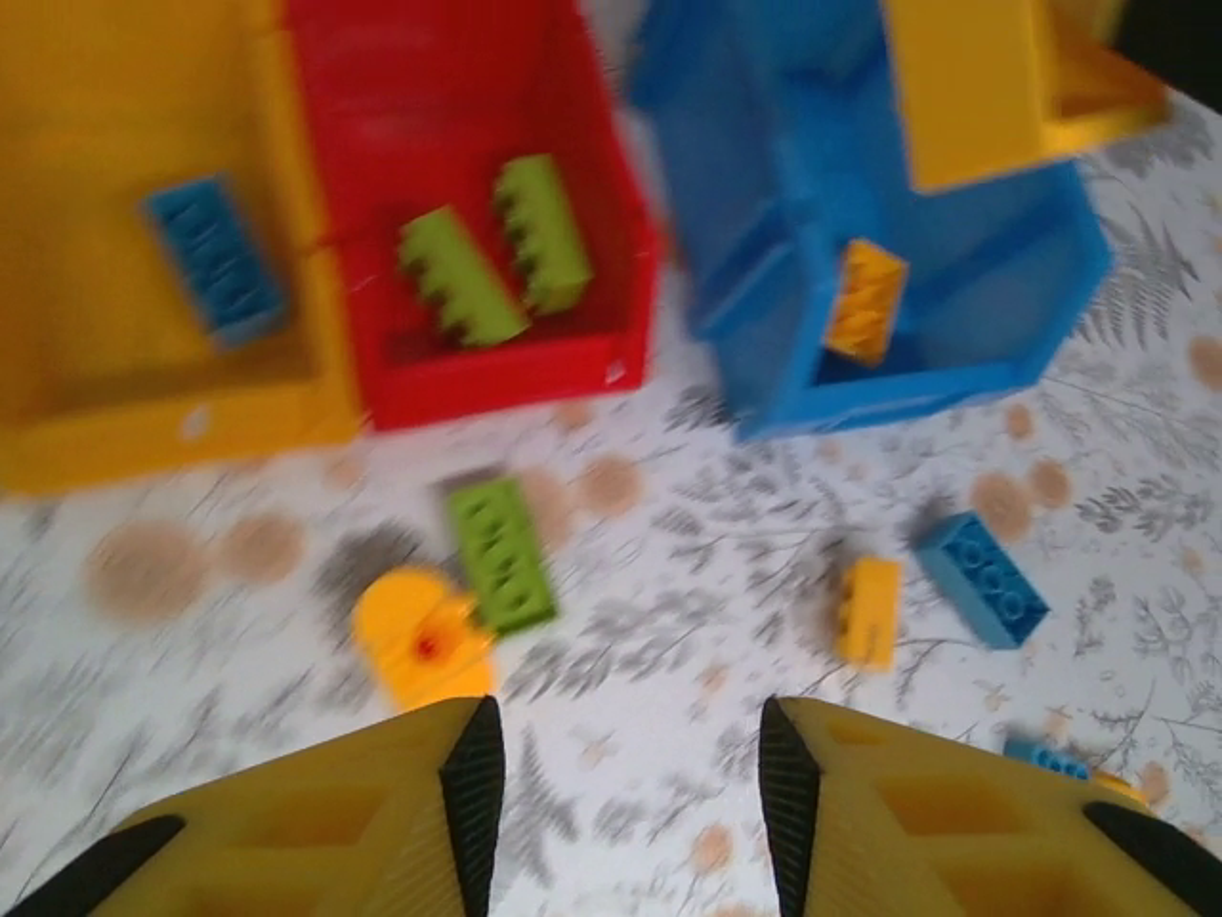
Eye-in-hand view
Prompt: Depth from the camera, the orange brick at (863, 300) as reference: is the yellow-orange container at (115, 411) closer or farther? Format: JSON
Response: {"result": "closer"}

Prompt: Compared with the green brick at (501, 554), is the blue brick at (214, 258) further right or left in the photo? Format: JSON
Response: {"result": "left"}

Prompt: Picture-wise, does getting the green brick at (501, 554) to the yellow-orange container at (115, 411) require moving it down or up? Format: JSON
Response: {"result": "up"}

